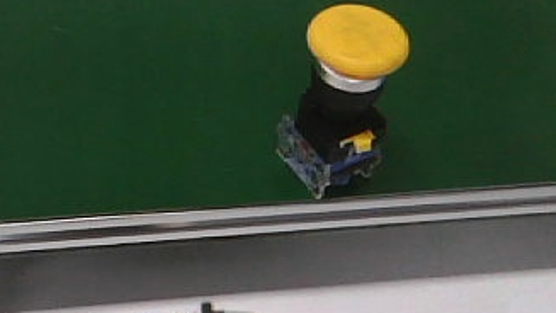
I'm about to grab the yellow button @ (354, 38). How wide is it?
[A] 2.5 inches [B] 1.5 inches
Answer:
B
Please report the distance between the lens and the yellow button @ (354, 38).
[A] 12.5 inches [B] 21.6 inches
Answer:
A
